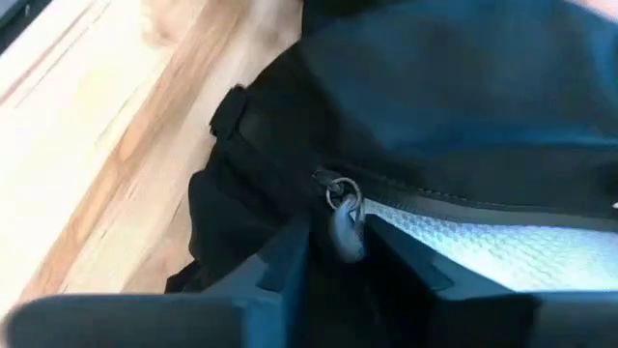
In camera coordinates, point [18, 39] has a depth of 20 cm.
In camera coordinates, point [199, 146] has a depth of 19 cm.
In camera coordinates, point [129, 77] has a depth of 20 cm.
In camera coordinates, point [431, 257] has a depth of 7 cm.
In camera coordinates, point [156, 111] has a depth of 20 cm.
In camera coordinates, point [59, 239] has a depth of 16 cm.
